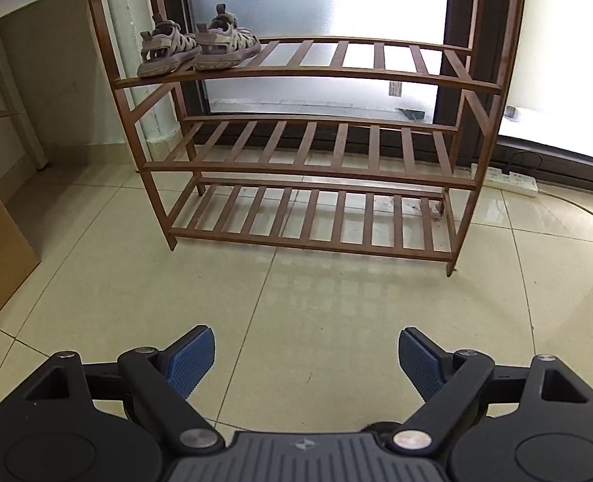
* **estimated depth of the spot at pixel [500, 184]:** 97.4 cm
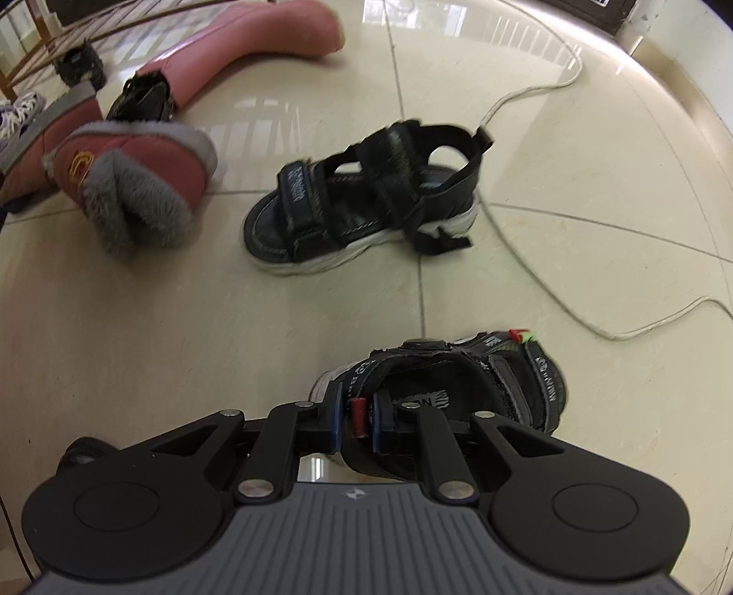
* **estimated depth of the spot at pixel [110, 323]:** 26.5 cm
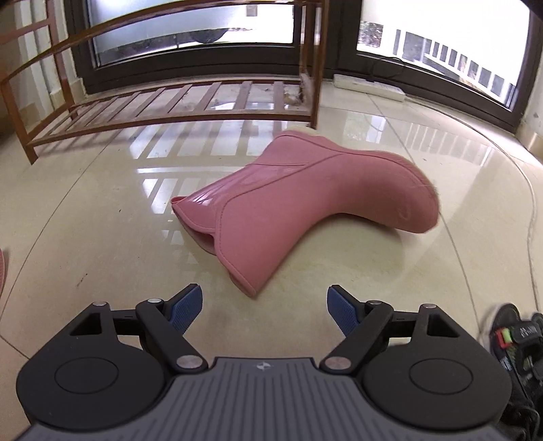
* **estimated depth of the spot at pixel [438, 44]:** 54.3 cm
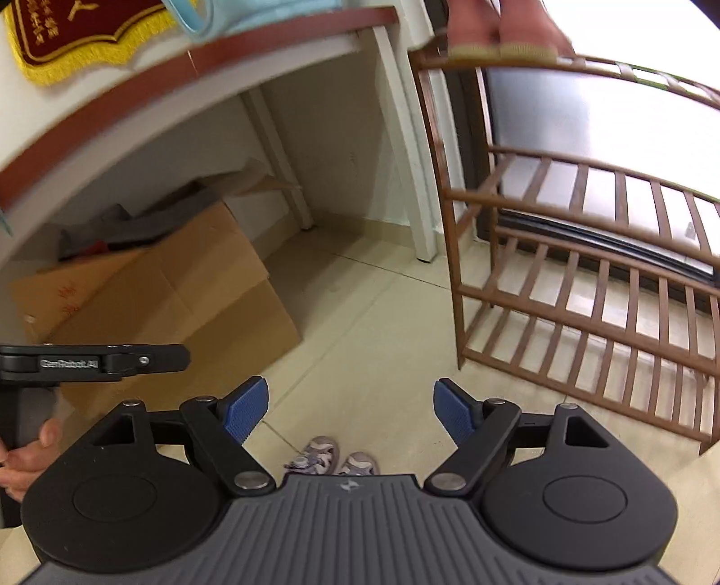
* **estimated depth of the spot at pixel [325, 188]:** 120.7 cm
